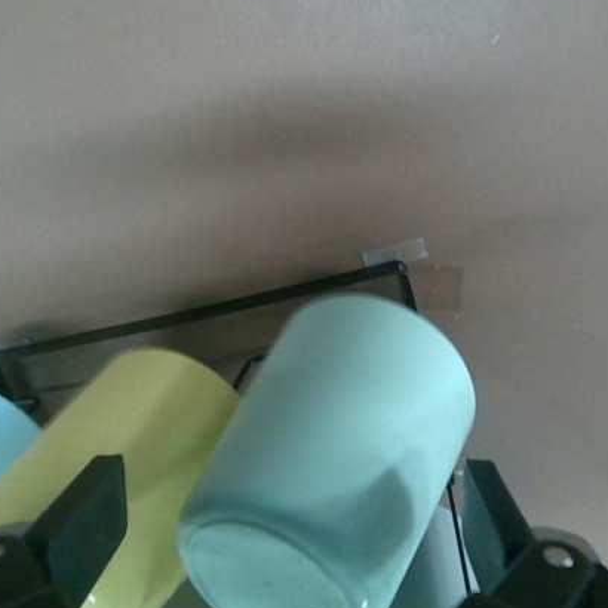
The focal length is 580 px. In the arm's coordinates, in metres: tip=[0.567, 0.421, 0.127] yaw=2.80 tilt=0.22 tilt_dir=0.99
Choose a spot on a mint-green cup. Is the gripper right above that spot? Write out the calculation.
Mint-green cup: pixel (334, 469)
Going straight down, the gripper lands at: (299, 472)
Gap right in the picture ≈ 0.010 m
Gap up in the picture ≈ 0.011 m
Picture right, in the arm's axes = (cos(yaw), sin(yaw)) = (cos(2.80), sin(2.80)) = (-0.942, 0.335)
Picture up, in the arm's axes = (-sin(yaw), cos(yaw)) = (-0.335, -0.942)
Move = gap right · picture right + gap up · picture up = 0.010 · (-0.942, 0.335) + 0.011 · (-0.335, -0.942) = (-0.013, -0.007) m
Goal = tip + move = (0.567, 0.421) + (-0.013, -0.007) = (0.554, 0.414) m
Length of the move = √((-0.013)² + (-0.007)²) = 0.015 m
Lined up (within 0.02 m)? 0.015 < 0.02, so yes
